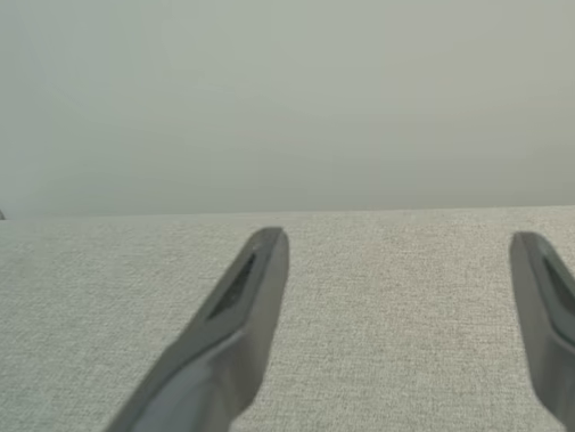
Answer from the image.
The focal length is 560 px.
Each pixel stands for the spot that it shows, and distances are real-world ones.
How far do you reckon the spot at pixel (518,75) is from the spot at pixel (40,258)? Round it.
About 19 inches
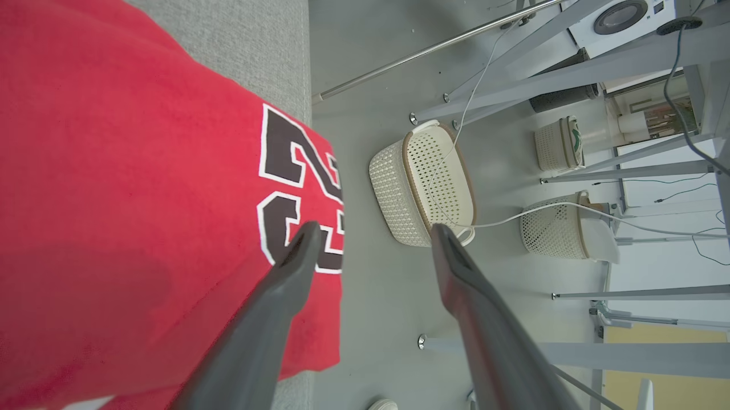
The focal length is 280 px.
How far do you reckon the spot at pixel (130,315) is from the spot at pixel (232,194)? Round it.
About 3 inches
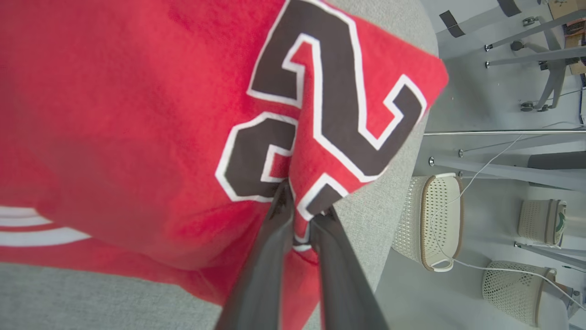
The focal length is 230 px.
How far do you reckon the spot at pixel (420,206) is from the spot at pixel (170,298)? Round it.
About 37 inches
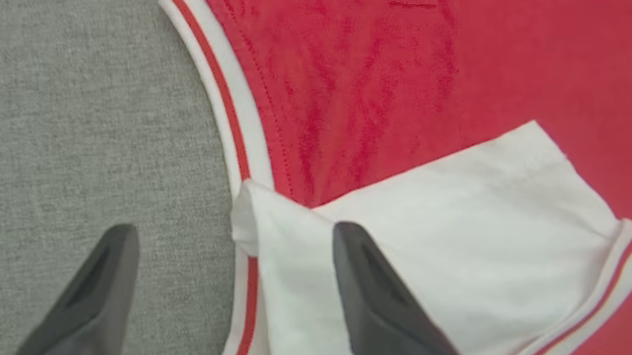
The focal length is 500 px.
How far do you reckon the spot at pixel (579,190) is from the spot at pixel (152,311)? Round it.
About 6 inches
